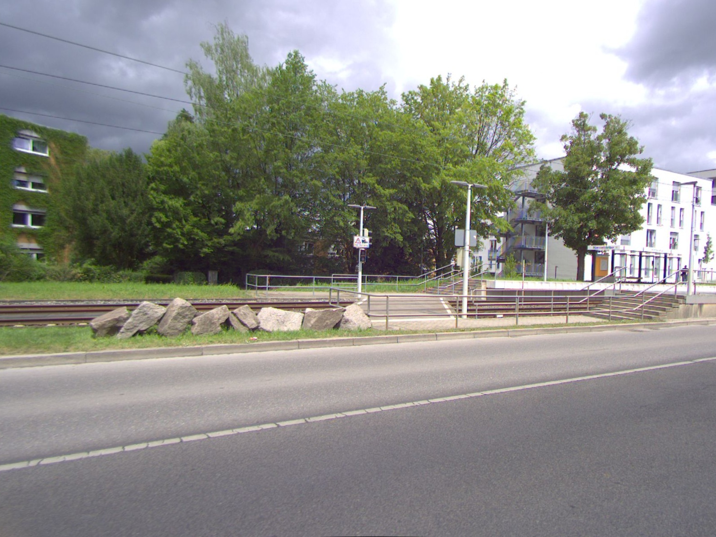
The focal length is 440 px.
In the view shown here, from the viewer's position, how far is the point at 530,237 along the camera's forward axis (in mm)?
52082

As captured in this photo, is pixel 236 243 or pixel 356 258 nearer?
pixel 236 243

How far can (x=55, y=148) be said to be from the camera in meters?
34.5

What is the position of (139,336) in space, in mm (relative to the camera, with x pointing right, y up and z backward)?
(-3682, -1104, -7608)

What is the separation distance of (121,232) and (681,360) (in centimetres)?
2905

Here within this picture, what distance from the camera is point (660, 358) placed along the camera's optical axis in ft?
25.1

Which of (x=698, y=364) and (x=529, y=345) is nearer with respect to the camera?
(x=698, y=364)

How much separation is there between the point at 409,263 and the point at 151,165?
20.7 m

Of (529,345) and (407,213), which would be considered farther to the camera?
(407,213)

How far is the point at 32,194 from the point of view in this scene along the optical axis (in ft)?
109

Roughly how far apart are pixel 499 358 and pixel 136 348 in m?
5.95

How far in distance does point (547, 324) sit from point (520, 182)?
152 feet

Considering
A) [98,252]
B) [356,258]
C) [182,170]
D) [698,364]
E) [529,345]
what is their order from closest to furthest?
[698,364], [529,345], [98,252], [182,170], [356,258]

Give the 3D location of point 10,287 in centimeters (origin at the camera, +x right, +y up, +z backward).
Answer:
(-1239, -64, -1631)

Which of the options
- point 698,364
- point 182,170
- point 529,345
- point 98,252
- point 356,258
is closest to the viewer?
point 698,364

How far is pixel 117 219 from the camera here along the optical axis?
26.5 meters

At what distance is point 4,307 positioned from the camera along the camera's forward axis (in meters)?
12.8

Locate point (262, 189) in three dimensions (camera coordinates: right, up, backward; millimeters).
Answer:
(-7075, 5672, -33111)

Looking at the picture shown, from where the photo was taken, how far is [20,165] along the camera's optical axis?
107 ft

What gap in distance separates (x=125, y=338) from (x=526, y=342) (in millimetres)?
7627

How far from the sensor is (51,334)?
7.42 meters

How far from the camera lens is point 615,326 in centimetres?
1237

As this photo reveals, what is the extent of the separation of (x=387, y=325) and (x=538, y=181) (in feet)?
101
